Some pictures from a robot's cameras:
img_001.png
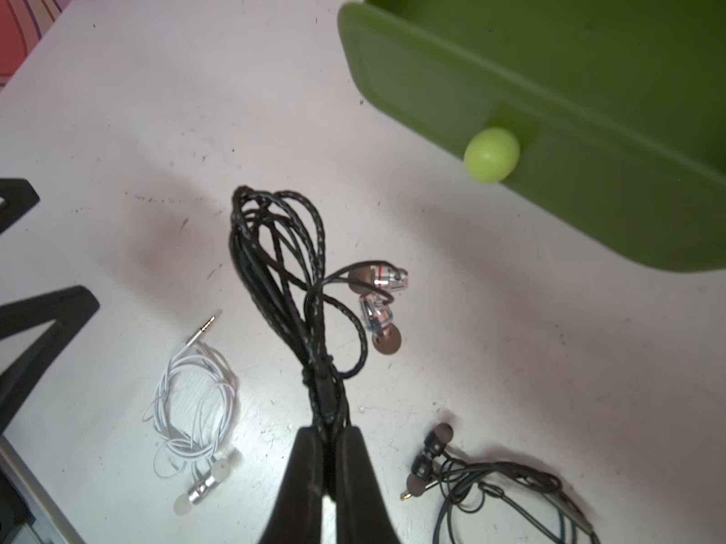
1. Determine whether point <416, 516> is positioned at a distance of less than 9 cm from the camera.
No
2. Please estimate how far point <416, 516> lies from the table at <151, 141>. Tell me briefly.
My estimate is 38.8 cm.
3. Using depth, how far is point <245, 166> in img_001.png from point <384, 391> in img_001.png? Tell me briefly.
22.2 cm or so.
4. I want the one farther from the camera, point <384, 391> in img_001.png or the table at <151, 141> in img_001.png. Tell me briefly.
The farther one is the table at <151, 141> in img_001.png.
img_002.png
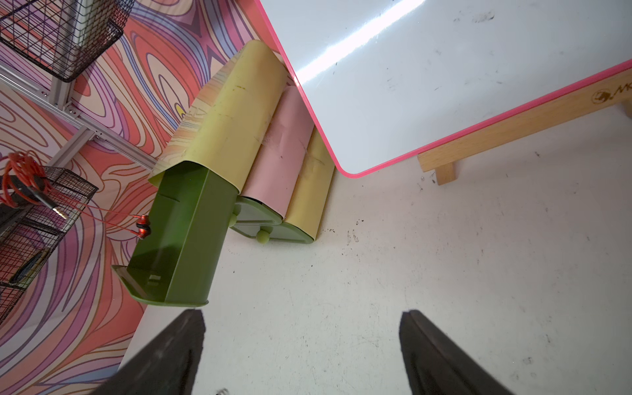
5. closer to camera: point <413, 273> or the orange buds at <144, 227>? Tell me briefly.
Point <413, 273>, I think.
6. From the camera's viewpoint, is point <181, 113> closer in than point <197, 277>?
No
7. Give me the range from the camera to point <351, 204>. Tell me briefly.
Roughly 36.3 cm from the viewpoint.
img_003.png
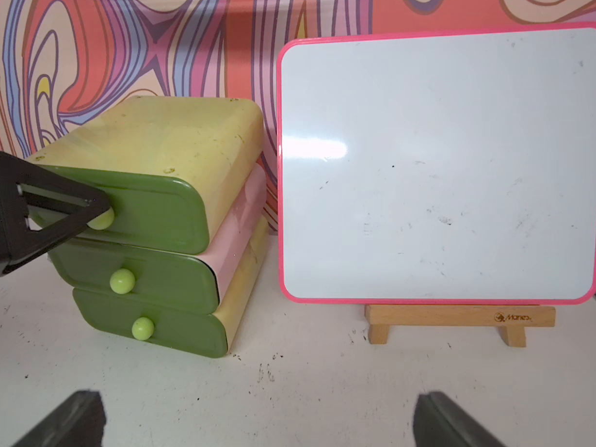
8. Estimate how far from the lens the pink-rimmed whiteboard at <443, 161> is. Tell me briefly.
It's 38.1 cm away.
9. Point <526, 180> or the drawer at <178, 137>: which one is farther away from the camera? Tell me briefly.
Point <526, 180> is the more distant one.
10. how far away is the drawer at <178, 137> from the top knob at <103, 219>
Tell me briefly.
Around 10.1 cm.
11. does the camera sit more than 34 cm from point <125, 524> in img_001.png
No
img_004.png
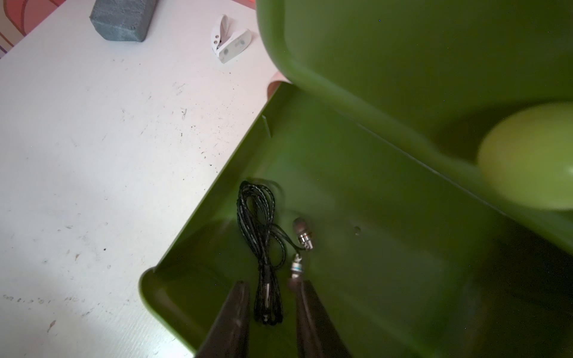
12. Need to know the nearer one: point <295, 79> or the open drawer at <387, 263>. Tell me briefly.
Point <295, 79> is the nearer one.
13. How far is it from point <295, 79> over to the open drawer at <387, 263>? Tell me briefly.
It comes to 13.7 cm.
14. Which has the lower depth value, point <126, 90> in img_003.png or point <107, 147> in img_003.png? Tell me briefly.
That would be point <107, 147> in img_003.png.
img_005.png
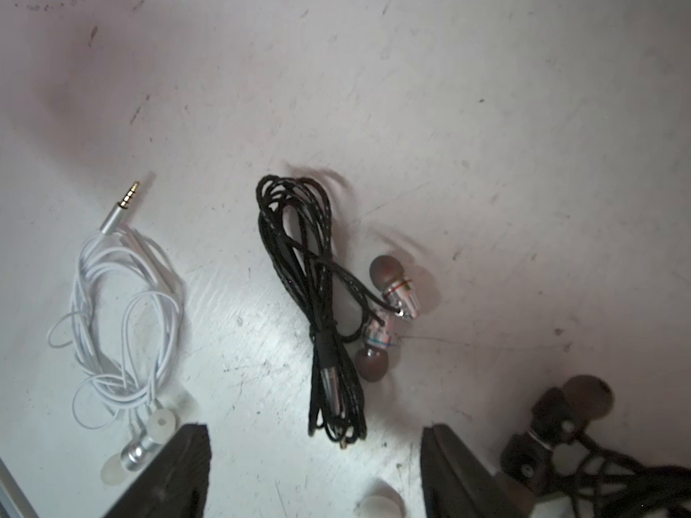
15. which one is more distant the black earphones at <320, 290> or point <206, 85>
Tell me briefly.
Point <206, 85>, I'd say.
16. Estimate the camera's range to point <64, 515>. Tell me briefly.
18.0 cm from the camera.
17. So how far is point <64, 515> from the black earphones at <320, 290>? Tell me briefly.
Around 19.6 cm.
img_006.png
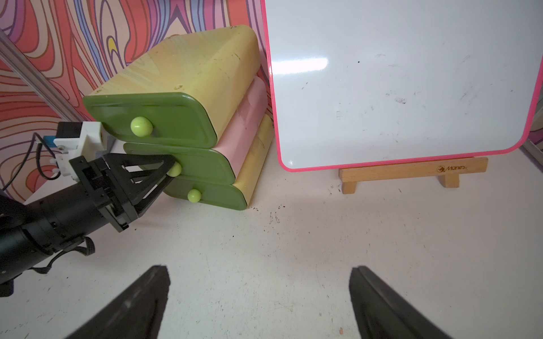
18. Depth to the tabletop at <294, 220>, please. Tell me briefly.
The depth is 33.3 cm.
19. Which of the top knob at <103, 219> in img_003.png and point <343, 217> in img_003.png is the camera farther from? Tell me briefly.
Point <343, 217> in img_003.png is more distant.
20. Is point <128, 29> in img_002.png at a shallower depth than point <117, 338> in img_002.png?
Yes
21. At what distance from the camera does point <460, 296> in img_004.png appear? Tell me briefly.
The depth is 13.9 cm.
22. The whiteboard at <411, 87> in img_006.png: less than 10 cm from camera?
No
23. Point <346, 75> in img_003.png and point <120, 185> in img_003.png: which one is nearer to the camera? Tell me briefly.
Point <120, 185> in img_003.png is closer to the camera.
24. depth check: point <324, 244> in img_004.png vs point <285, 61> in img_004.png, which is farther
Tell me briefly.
Point <324, 244> in img_004.png, I'd say.
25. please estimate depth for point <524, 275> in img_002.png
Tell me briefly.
It's about 19.7 cm away.
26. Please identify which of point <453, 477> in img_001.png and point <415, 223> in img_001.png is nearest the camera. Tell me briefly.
Point <453, 477> in img_001.png, I think.
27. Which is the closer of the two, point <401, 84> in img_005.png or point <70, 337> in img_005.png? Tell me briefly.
Point <401, 84> in img_005.png is nearer the lens.
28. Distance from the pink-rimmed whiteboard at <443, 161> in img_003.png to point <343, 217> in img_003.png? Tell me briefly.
roughly 12.3 cm
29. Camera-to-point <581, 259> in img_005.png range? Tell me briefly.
It's about 11.5 cm away.
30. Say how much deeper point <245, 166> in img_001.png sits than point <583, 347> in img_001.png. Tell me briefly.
5.5 cm more distance.
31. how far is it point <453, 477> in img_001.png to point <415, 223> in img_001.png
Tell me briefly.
Somewhere around 17.1 cm.
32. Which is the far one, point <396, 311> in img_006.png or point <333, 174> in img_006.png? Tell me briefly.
It's point <333, 174> in img_006.png.
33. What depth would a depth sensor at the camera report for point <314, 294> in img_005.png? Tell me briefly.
12.8 cm or so.
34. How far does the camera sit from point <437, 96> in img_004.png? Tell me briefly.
6.2 cm, roughly.
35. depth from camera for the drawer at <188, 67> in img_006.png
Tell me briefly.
Looks like 23.9 cm.
